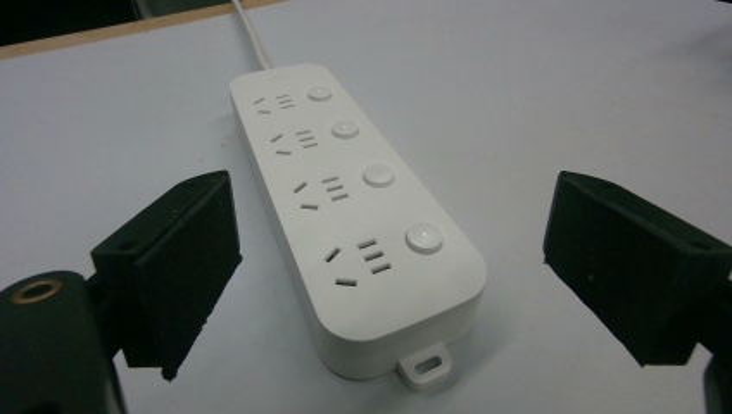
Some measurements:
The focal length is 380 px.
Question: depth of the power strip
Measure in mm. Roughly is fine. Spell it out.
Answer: One hundred forty-two millimetres

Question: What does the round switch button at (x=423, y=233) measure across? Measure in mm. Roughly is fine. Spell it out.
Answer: Fourteen millimetres

